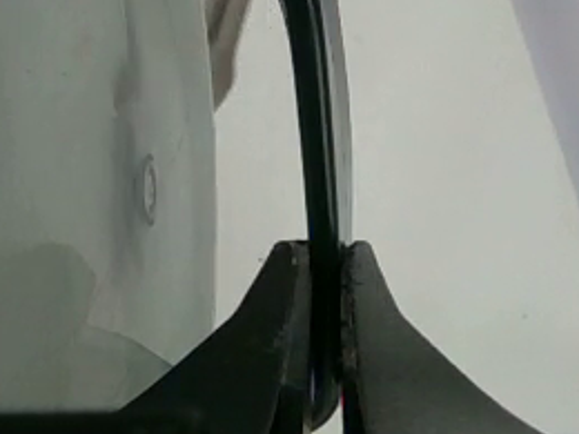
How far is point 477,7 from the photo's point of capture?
53.5 cm

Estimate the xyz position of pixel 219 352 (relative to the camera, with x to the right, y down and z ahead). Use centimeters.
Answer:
(-0.8, 1.5, 9.8)

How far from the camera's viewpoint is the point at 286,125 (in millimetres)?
400

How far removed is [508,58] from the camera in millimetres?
579

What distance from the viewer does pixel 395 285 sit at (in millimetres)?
495

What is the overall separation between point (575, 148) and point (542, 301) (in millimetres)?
126

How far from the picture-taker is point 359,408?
0.082 meters

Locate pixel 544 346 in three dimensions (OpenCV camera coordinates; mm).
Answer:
(202, 101, 689)

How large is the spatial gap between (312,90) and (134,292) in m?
0.083

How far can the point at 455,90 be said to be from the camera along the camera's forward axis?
0.523m

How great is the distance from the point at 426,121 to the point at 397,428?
436 mm

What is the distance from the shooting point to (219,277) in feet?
1.239

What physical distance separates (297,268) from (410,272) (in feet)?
1.255

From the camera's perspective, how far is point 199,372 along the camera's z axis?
0.302ft

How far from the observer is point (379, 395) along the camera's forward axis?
85 mm

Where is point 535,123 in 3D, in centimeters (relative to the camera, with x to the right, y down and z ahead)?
(18.0, -6.8, 62.6)
